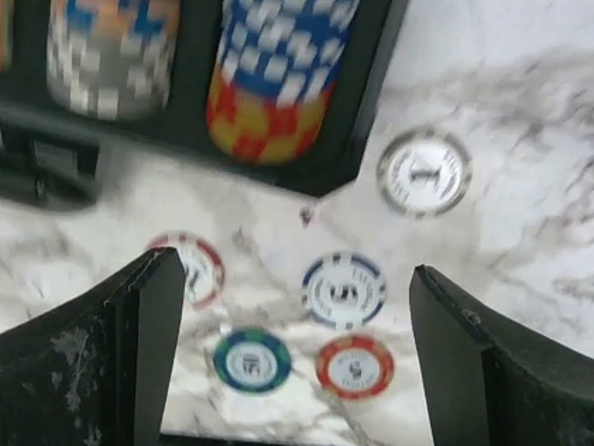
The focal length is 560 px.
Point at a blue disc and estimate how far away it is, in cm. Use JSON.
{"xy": [250, 359], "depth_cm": 28.4}
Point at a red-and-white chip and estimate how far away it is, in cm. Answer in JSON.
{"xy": [354, 367], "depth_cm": 28.5}
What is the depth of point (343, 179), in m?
0.191
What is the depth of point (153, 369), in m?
0.124
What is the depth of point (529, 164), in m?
0.239
